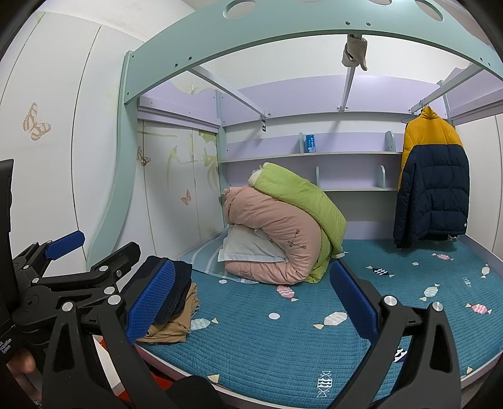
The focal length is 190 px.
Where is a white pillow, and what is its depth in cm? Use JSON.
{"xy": [243, 244], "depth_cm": 95.2}
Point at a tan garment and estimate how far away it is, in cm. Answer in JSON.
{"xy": [175, 330], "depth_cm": 51.2}
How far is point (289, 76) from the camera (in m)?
1.217
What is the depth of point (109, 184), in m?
0.669
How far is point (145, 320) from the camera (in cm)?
7.2
